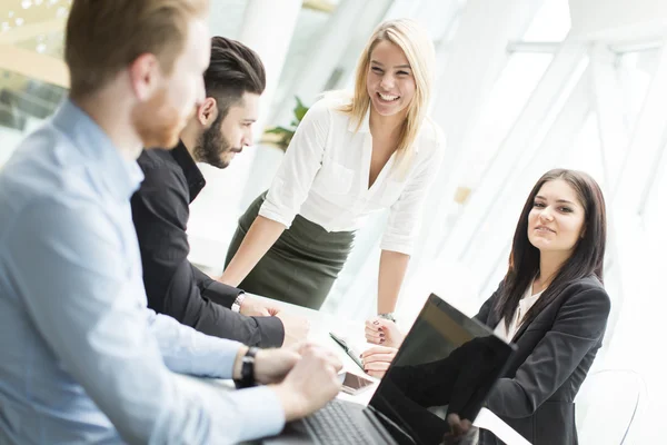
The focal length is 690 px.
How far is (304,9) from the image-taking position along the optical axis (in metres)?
9.13

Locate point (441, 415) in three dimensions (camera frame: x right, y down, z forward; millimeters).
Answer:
(215, 383, 1367)

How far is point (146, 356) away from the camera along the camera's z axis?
97 cm

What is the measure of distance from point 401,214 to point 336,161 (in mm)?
393

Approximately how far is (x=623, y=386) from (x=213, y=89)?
1861mm

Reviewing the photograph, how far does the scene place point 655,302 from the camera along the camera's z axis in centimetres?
335

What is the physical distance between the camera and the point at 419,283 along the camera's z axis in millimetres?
3621

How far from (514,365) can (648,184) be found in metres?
2.09

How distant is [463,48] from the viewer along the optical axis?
577 cm

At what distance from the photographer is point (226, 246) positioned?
5285 mm

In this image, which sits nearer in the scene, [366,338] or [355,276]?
[366,338]

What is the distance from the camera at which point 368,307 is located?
6.99 metres

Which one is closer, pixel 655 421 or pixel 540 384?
pixel 540 384

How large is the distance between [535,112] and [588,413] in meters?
2.84

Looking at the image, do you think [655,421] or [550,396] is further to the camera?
[655,421]

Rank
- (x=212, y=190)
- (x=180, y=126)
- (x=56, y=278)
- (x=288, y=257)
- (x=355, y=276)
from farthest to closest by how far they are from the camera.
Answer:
(x=355, y=276) → (x=212, y=190) → (x=288, y=257) → (x=180, y=126) → (x=56, y=278)

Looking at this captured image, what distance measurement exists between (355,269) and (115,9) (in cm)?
684

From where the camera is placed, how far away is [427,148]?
2.71 meters

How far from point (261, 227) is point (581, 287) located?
1.18m

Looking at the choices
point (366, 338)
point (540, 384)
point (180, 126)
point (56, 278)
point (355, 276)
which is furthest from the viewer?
point (355, 276)

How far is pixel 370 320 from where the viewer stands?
2.41 meters

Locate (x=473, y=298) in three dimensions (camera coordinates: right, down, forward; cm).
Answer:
(74, 41, 367)

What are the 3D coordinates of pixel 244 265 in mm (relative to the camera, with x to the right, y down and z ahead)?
(-342, 164, 2629)
